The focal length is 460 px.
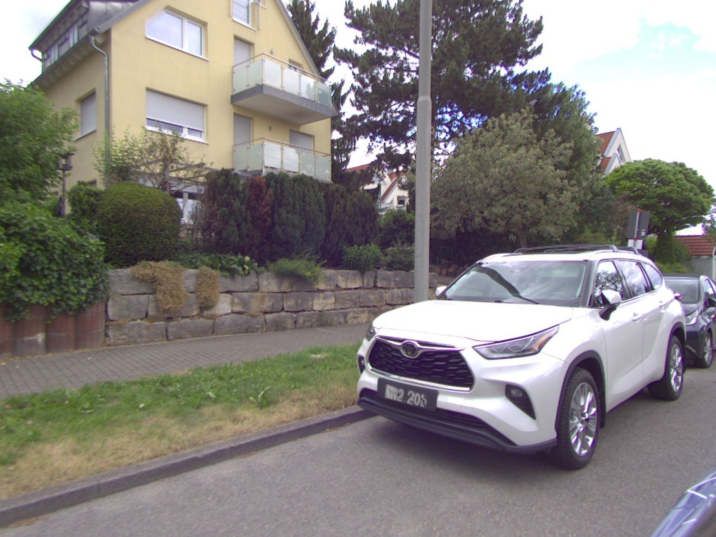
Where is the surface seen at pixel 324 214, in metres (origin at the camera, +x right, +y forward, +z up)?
(-0.78, 10.51, 1.19)

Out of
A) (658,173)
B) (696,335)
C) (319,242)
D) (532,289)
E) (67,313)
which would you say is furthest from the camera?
(658,173)

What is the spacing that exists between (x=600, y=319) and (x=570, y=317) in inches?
20.2

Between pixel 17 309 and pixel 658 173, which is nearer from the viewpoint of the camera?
pixel 17 309

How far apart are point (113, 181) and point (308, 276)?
4.20 metres

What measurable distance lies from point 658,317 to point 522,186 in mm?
5831

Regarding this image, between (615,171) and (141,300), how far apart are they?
3316cm

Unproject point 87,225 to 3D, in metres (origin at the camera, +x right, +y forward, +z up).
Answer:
(-4.64, 7.59, 0.71)

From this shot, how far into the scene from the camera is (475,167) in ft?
36.3

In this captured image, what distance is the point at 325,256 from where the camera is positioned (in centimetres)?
1103

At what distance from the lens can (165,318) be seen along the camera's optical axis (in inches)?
312

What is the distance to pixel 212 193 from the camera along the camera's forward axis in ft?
30.9

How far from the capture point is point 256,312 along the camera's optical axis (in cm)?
906

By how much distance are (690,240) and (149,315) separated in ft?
125

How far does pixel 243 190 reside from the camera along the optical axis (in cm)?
921

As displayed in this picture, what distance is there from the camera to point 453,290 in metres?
5.27

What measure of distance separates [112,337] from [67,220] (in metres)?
2.39

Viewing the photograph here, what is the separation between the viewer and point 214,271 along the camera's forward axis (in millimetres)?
8489

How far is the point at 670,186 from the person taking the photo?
29639 millimetres

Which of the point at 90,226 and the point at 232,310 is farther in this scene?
the point at 232,310

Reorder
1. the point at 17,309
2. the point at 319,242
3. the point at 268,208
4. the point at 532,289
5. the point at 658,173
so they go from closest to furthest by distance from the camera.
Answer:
the point at 532,289 → the point at 17,309 → the point at 268,208 → the point at 319,242 → the point at 658,173

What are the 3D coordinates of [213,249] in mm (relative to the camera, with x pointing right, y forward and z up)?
(-2916, 9079, 374)

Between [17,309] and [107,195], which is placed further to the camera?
[107,195]
